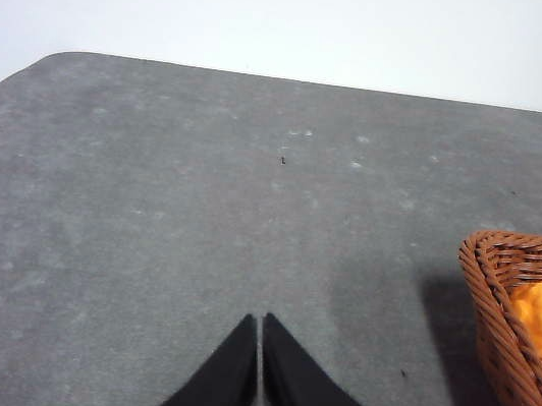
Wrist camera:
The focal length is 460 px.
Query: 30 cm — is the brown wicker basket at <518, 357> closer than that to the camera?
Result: Yes
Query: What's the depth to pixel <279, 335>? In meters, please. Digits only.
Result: 0.113
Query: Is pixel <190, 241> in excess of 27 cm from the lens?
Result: Yes
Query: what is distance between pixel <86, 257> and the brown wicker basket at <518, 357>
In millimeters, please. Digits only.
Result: 265
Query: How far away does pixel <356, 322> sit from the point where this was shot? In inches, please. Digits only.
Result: 11.9
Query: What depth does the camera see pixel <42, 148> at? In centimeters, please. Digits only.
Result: 44.4
